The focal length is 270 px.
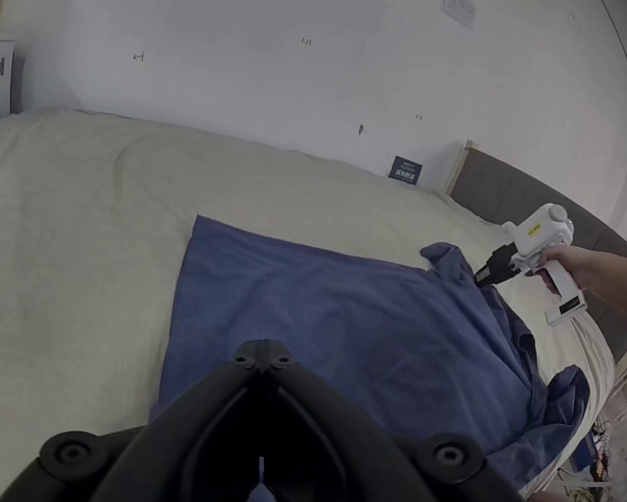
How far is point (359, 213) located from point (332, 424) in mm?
631

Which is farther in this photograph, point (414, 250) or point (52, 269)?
point (414, 250)

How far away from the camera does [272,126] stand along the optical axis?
1.034 m

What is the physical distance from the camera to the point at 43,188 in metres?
0.273

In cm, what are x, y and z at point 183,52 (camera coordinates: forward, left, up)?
(74.9, 45.9, 74.8)

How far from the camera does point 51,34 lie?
466 mm

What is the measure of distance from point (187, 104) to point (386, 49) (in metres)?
0.897

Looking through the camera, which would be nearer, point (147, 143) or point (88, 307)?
point (88, 307)

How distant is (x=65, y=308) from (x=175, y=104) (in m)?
0.975

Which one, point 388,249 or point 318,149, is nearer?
point 388,249

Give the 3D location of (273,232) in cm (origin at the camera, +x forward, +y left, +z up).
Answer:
(43.7, 6.5, 3.0)

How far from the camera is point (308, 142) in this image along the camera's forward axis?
1.121 meters

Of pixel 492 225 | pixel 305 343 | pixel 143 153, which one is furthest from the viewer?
pixel 492 225

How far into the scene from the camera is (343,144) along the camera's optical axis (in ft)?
3.837

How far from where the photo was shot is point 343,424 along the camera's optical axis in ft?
0.213

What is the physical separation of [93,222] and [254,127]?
2.886 feet

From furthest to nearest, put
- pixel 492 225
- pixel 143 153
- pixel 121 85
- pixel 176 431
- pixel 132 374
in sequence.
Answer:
pixel 492 225 → pixel 121 85 → pixel 143 153 → pixel 132 374 → pixel 176 431

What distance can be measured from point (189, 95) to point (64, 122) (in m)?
0.494

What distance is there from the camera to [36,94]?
57.7cm

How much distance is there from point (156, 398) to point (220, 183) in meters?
0.440

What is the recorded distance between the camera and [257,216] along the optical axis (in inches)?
18.04

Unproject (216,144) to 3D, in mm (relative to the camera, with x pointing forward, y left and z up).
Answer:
(777, 300, 338)

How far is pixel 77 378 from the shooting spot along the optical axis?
0.463ft
